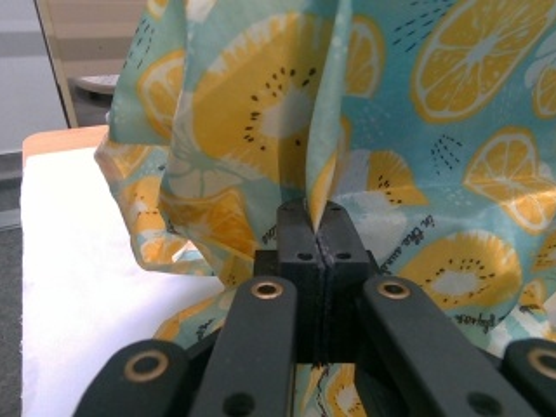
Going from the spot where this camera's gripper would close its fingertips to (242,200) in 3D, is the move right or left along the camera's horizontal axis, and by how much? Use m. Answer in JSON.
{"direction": "left", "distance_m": 0.019}

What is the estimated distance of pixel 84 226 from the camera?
0.35 m

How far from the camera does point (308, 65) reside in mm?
97

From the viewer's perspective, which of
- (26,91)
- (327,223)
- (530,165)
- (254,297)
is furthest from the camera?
(26,91)

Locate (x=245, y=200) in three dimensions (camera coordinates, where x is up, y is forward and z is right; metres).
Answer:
(0.003, 0.128, -0.011)

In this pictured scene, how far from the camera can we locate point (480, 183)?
15.9cm

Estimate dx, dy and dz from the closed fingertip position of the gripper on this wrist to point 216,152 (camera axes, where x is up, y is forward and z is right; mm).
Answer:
(25, 2, -26)

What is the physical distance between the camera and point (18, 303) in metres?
0.95

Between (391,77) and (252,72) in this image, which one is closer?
(252,72)

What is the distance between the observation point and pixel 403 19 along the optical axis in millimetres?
100

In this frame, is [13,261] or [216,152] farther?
[13,261]

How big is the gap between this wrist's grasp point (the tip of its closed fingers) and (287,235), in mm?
25

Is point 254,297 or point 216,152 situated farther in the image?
point 216,152

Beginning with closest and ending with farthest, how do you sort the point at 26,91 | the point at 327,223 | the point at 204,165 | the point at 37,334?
the point at 327,223
the point at 204,165
the point at 37,334
the point at 26,91

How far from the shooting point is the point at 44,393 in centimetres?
23.0

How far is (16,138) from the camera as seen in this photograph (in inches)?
51.99

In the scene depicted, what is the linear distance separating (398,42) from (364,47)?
1.0 cm

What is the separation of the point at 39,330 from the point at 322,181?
0.26 metres

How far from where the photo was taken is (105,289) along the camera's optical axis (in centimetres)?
29.6

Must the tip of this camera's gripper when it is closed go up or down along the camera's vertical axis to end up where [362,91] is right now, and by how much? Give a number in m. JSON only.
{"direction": "up", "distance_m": 0.045}

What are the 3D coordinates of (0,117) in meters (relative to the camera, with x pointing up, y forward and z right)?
(0.312, 1.258, -0.948)

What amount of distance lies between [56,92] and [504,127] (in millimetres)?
1489

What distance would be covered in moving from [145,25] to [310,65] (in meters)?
0.07

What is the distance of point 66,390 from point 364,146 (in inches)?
9.29

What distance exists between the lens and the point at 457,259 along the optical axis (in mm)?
149

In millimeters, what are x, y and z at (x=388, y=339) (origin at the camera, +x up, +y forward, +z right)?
(-21, 61, 18)
